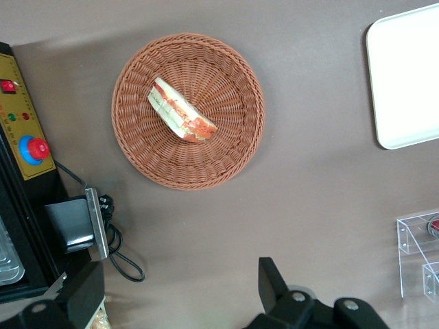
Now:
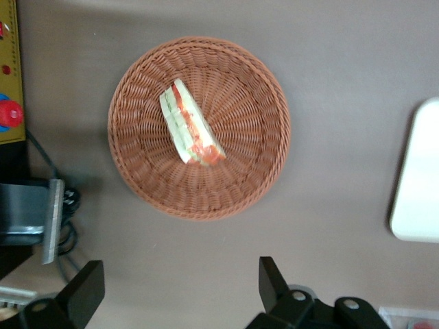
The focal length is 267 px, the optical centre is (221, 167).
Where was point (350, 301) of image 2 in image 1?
on the gripper
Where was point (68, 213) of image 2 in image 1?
[108, 216]
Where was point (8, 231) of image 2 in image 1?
[67, 243]
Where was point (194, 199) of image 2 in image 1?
[203, 171]
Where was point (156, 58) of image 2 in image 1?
[134, 67]
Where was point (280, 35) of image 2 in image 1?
[228, 13]
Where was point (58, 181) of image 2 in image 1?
[91, 190]
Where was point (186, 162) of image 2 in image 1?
[183, 137]
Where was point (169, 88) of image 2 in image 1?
[153, 87]
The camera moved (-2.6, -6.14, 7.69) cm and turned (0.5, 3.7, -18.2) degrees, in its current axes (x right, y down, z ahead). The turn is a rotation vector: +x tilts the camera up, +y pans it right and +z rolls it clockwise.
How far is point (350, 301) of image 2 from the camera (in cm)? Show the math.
In image 1: it moves with the camera, so can't triangulate
Depth by eye ≈ 9.8 cm
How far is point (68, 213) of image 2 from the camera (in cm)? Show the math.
In image 1: (108, 216)
Lens distortion: small
Without the rotation = (108, 216) rotated by (-0.5, -3.7, 18.2) degrees = (77, 178)
Disparity in y = 178 − 213 = -35 px
Pixels from centre = 178 − 167 = 11 px
Depth = (focal length × move down − pixels from centre × move ahead) / disparity = (267 × (-6.14) − 11 × 7.69) / (-35) = (-1639.38 − 84.59) / (-35) = -1723.97 / (-35) = 49.3 cm
